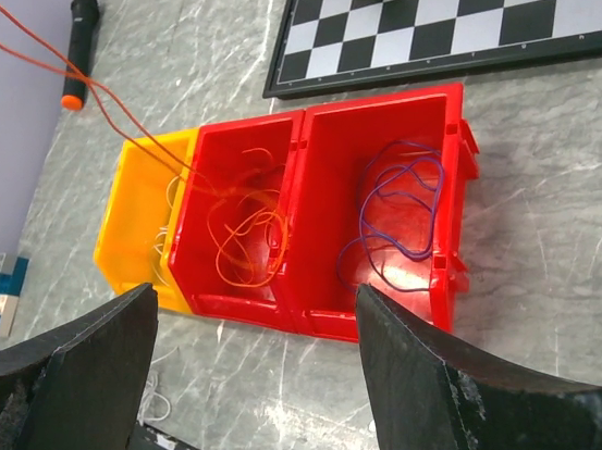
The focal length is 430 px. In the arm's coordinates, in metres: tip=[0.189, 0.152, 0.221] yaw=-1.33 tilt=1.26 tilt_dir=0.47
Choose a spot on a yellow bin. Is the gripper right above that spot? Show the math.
Yellow bin: at (139, 221)
Where the gripper would land: (433, 340)
Error right in the image ≈ -0.306 m
Error up in the image ≈ 0.146 m
Image right, in the arm's axes = (cos(yaw), sin(yaw)) = (cos(-1.33), sin(-1.33)) = (0.238, -0.971)
Image up, in the arm's axes = (-sin(yaw), cos(yaw)) = (0.971, 0.238)
Move = error right × image right + error up × image up = -0.306 × (0.238, -0.971) + 0.146 × (0.971, 0.238) = (0.069, 0.332) m
Target = tip + move = (0.189, 0.152) + (0.069, 0.332) = (0.258, 0.484) m
Length of the move = √(0.069² + 0.332²) = 0.339 m
Lined up (within 0.02 m)? 0.339 ≥ 0.02, so no
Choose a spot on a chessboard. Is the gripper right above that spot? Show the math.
Chessboard: at (343, 40)
Where the gripper would land: (433, 340)
Error right in the image ≈ -0.051 m
Error up in the image ≈ 0.293 m
Image right, in the arm's axes = (cos(yaw), sin(yaw)) = (cos(-1.33), sin(-1.33)) = (0.238, -0.971)
Image up, in the arm's axes = (-sin(yaw), cos(yaw)) = (0.971, 0.238)
Move = error right × image right + error up × image up = -0.051 × (0.238, -0.971) + 0.293 × (0.971, 0.238) = (0.272, 0.119) m
Target = tip + move = (0.189, 0.152) + (0.272, 0.119) = (0.461, 0.271) m
Length of the move = √(0.272² + 0.119²) = 0.297 m
Lined up (within 0.02 m)? 0.297 ≥ 0.02, so no
